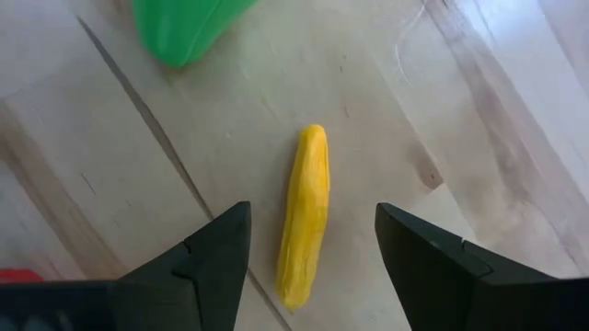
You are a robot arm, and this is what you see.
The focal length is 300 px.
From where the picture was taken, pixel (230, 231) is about 8.0 centimetres away.
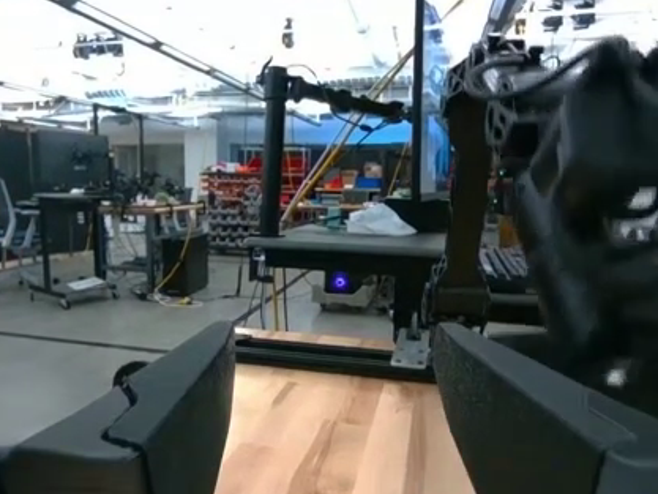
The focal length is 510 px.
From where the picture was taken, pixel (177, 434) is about 6.8 centimetres away.
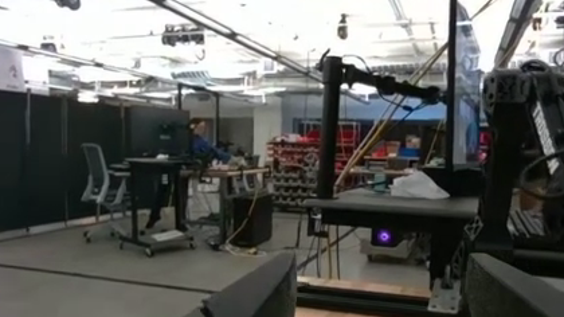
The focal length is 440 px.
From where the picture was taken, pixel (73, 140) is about 463.5 centimetres away.
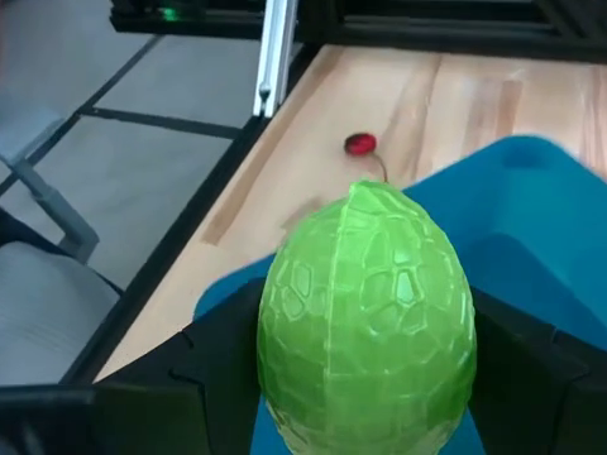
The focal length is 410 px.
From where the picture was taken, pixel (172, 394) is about 5.1 centimetres away.
